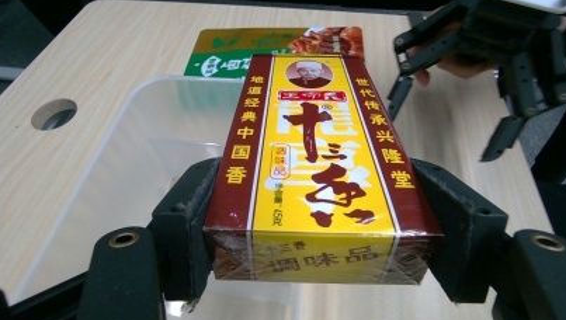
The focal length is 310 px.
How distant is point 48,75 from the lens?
39.6 centimetres

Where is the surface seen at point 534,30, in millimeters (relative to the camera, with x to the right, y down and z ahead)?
(181, -93, 215)

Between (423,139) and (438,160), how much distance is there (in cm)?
2.9

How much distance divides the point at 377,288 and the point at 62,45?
0.51 m

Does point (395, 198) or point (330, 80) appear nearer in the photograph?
point (395, 198)

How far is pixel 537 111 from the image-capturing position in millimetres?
222

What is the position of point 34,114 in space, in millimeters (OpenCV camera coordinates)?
(-290, -53, 357)

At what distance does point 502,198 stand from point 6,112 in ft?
1.78

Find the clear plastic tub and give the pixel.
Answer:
(129, 153)

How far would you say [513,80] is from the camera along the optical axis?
0.23m

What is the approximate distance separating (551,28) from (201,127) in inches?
11.04

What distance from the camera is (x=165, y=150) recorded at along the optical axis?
0.26 metres

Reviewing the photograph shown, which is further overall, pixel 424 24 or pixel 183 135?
pixel 183 135

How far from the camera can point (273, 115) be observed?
0.355ft

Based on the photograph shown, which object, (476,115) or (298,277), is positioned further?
(476,115)

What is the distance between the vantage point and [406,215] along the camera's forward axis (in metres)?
0.07

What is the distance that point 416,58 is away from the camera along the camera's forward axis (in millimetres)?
248

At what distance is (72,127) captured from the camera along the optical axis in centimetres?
34.2
